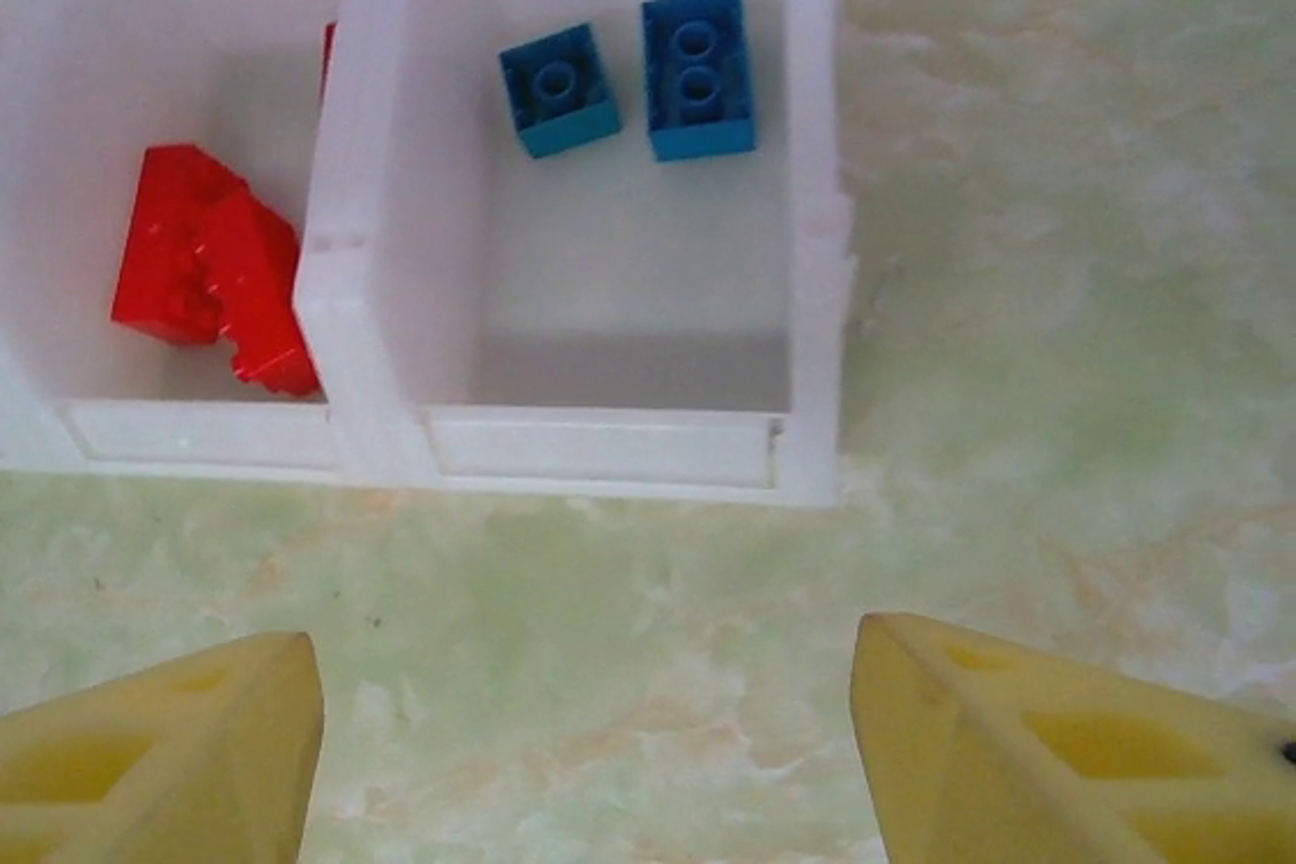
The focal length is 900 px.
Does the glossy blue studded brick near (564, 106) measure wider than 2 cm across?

Yep.

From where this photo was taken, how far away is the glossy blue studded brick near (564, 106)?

That's 28.6 cm.

